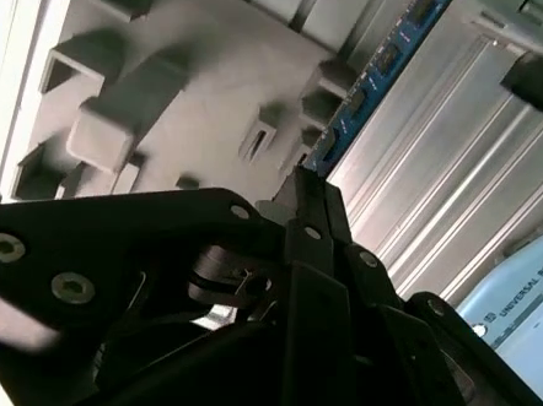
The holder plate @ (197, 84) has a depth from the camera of 14.2 inches.
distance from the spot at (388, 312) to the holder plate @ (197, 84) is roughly 11.5 inches
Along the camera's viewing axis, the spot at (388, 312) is 4.0 inches out.
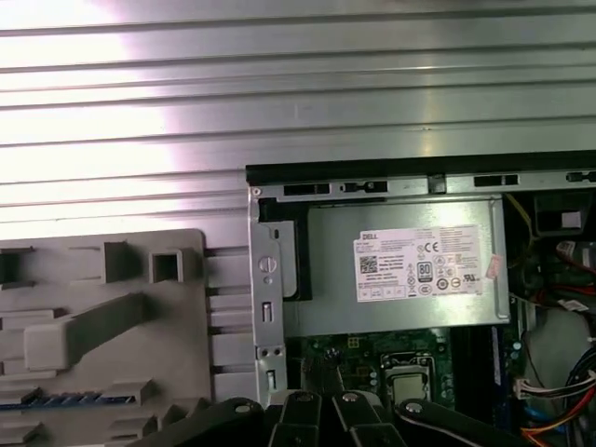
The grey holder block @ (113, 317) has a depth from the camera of 12.2 inches.
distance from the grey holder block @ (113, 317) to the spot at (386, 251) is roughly 9.2 inches
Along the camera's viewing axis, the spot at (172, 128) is 14.9 inches out.
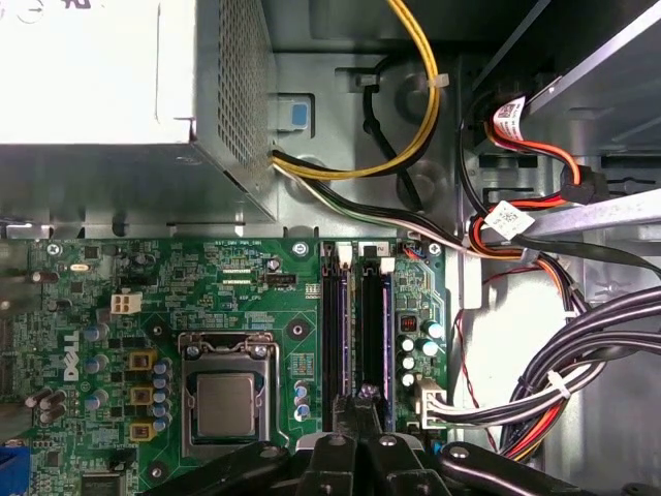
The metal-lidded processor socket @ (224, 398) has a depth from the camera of 8.4 inches.
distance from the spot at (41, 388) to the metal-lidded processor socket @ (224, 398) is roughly 4.0 inches
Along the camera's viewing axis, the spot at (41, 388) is 8.6 inches out.
